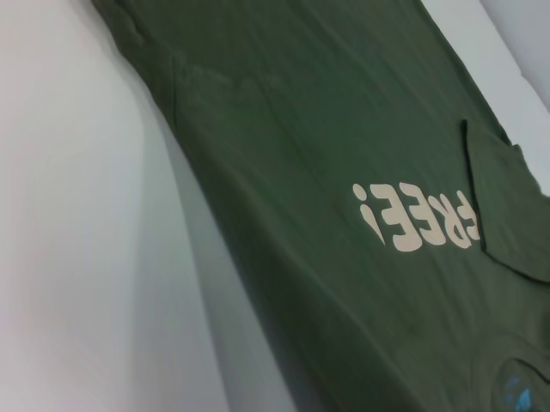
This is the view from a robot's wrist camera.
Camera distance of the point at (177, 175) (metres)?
0.261 metres
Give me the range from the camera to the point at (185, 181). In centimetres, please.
26.2 centimetres
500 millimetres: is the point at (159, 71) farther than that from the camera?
no
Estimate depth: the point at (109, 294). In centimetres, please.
20.6 centimetres
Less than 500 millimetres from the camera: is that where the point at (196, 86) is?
yes
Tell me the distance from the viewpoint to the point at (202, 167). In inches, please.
10.7 inches
